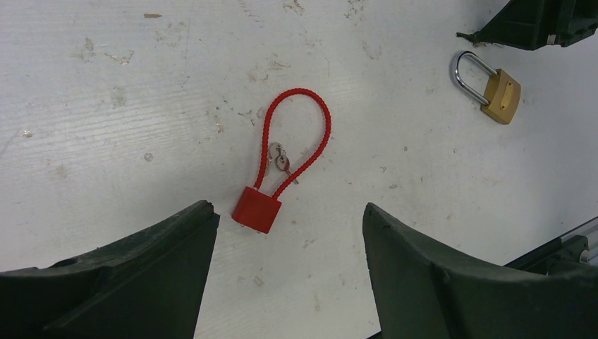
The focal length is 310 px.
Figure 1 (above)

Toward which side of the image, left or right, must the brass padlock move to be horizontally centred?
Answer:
left
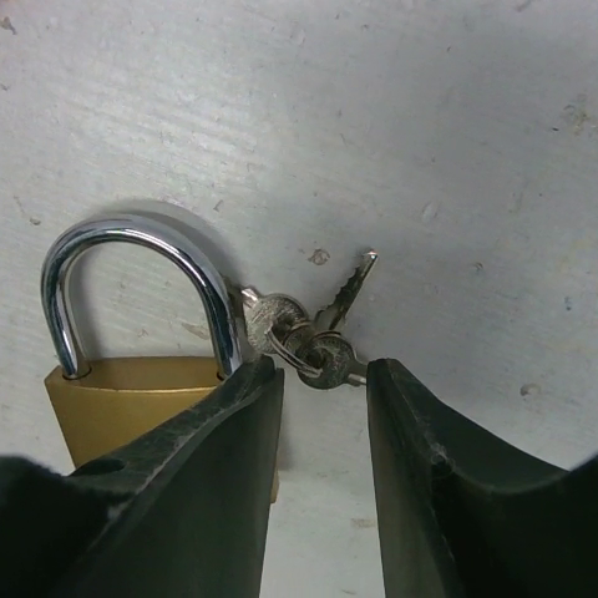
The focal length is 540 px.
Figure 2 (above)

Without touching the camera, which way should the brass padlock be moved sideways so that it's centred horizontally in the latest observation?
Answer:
right
